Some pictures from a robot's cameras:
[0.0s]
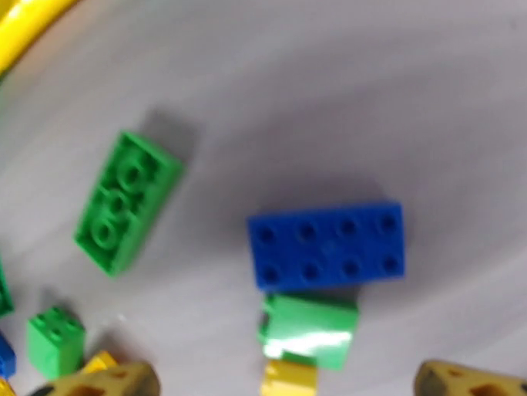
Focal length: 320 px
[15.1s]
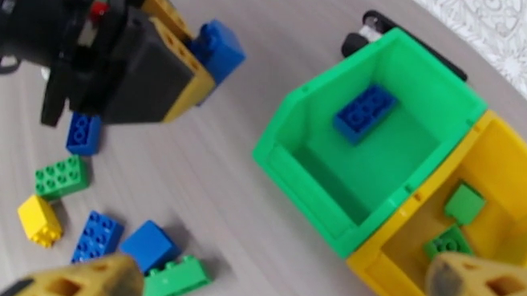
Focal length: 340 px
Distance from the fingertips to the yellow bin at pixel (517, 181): 28 cm.
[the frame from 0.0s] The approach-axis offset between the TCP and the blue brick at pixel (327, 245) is 5 cm.
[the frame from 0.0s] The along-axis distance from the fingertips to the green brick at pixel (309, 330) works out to 4 cm.
